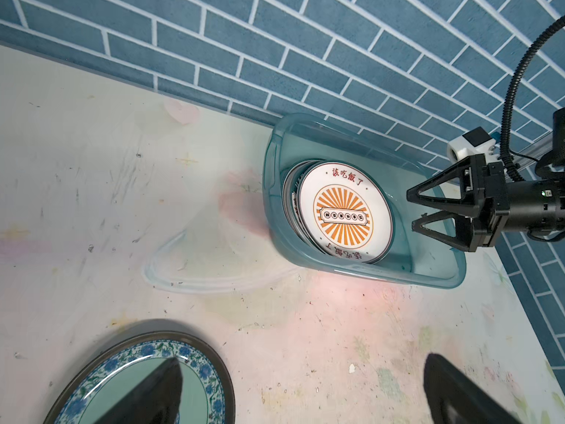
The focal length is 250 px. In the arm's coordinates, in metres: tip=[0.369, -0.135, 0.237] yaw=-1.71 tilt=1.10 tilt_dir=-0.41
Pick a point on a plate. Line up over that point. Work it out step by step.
Plate: at (344, 210)
Spot straight below the gripper: (207, 376)
Error right in the image ≈ 0.170 m
Error up in the image ≈ 0.222 m
Image right, in the arm's axes = (cos(yaw), sin(yaw)) = (cos(-1.71), sin(-1.71)) = (-0.139, -0.990)
Image up, in the arm's axes = (-sin(yaw), cos(yaw)) = (0.990, -0.139)
Move = error right × image right + error up × image up = 0.170 × (-0.139, -0.990) + 0.222 × (0.990, -0.139) = (0.196, -0.199) m
Target = tip + move = (0.369, -0.135) + (0.196, -0.199) = (0.565, -0.334) m
Length of the move = √(0.196² + (-0.199)²) = 0.279 m
Already lined up (within 0.02 m)? 0.279 ≥ 0.02, so no
